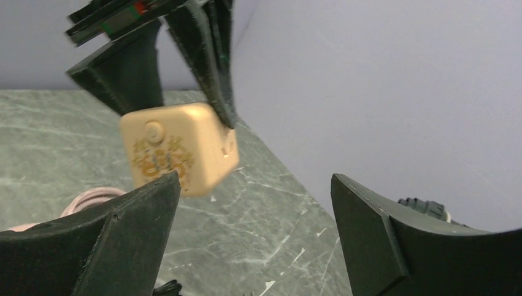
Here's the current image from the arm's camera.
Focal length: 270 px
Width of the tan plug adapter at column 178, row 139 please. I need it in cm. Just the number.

7.4

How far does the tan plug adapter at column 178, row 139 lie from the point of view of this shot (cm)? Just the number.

15.9

